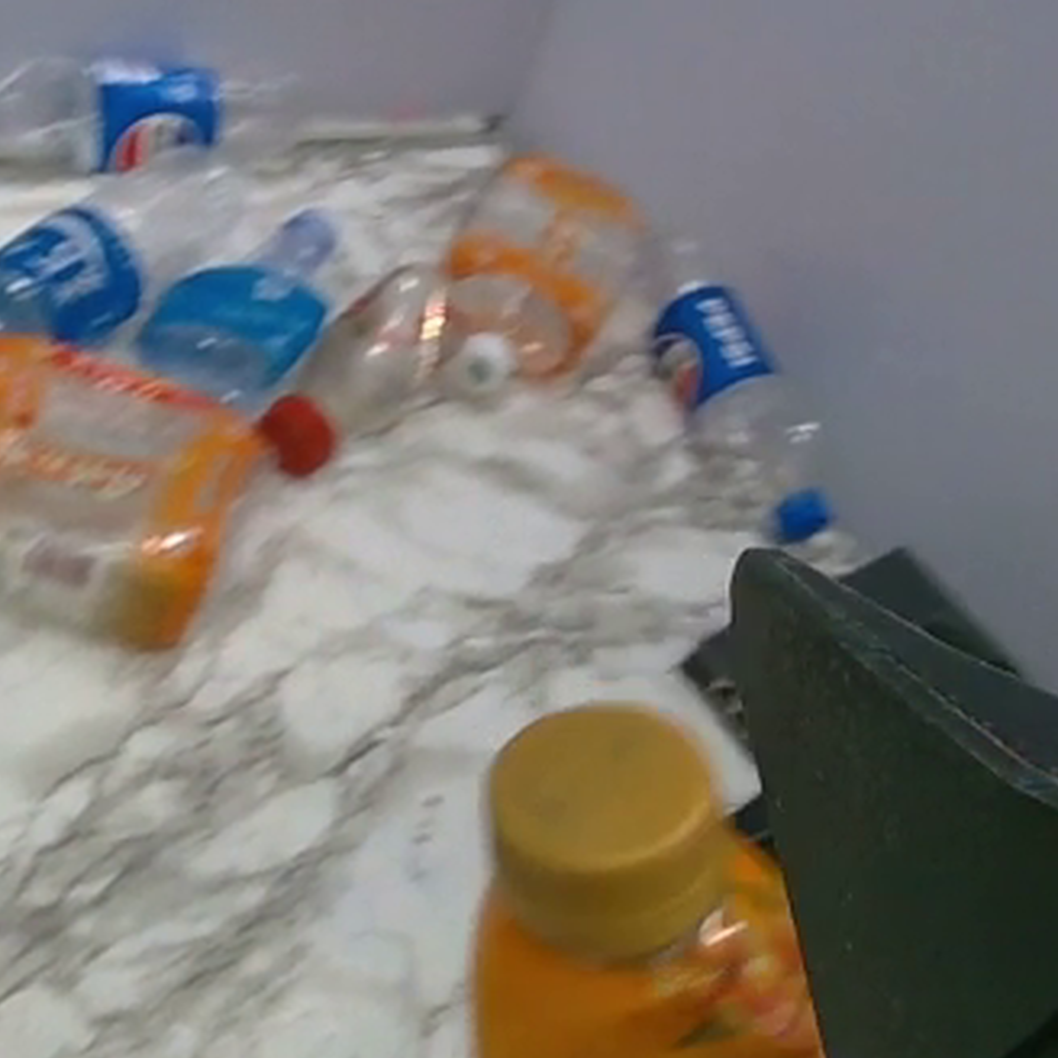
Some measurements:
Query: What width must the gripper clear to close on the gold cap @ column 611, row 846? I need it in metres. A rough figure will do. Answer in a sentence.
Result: The breadth of the gold cap @ column 611, row 846 is about 0.04 metres.
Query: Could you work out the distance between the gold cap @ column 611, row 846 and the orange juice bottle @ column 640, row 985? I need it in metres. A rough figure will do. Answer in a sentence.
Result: The segment joining the gold cap @ column 611, row 846 and the orange juice bottle @ column 640, row 985 has a length of 0.03 metres.
